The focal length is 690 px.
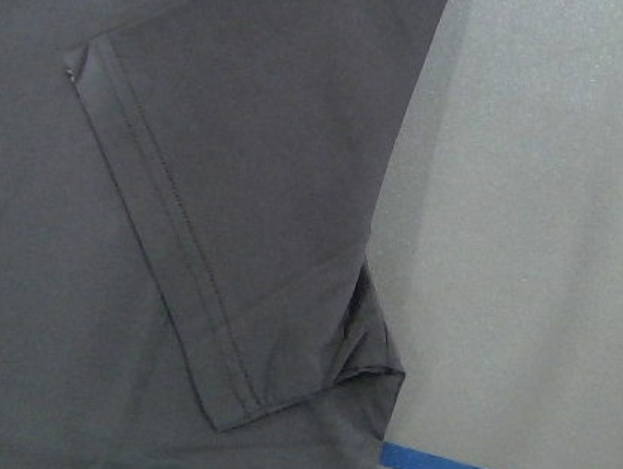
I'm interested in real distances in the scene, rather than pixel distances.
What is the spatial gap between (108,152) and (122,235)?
37 millimetres

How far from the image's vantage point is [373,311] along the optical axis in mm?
285

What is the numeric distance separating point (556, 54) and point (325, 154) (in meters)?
0.105

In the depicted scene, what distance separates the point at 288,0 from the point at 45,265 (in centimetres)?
15.6

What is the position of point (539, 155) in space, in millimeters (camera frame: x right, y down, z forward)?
(94, -33, 287)

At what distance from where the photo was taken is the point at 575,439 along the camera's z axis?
0.929 feet

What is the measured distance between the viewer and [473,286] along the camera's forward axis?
28.8cm

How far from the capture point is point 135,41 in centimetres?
30.2

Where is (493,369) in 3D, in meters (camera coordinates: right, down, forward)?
(0.074, 0.054, 0.287)

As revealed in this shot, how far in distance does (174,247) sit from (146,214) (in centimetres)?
1.9

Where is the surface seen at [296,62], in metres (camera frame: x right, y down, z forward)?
(-0.006, -0.074, 0.296)

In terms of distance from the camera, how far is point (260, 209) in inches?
11.61

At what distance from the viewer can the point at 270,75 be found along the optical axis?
297 mm

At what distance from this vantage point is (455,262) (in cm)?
28.9

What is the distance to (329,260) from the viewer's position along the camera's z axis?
292 mm

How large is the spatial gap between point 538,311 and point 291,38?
0.154 metres

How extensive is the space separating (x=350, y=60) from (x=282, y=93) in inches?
1.27

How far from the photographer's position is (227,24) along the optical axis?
0.299m
